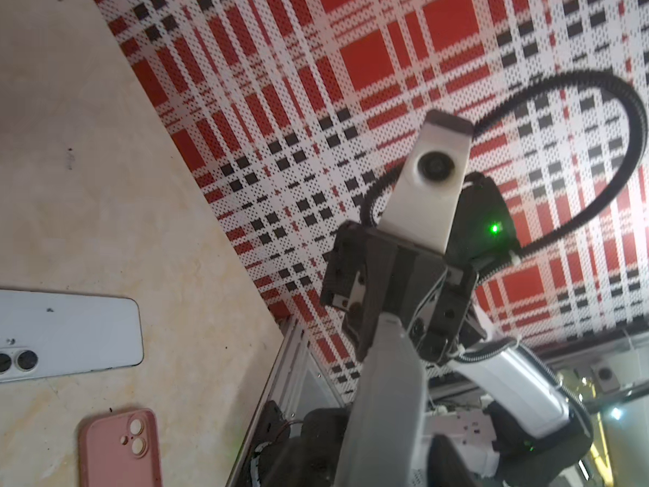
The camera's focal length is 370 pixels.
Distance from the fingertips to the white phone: 361 mm.
